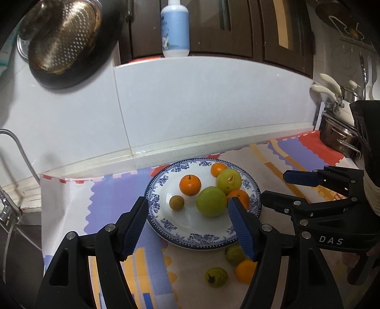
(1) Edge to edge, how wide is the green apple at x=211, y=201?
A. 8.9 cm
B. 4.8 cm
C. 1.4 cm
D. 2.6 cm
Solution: B
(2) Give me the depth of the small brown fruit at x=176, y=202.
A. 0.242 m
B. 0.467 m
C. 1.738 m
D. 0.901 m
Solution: A
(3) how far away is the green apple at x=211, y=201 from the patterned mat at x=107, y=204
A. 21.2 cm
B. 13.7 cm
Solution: A
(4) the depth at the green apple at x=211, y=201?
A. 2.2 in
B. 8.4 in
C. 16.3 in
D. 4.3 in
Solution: B
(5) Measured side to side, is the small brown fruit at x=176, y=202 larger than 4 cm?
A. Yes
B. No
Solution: B
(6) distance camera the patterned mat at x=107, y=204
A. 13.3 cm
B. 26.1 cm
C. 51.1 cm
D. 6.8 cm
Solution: B
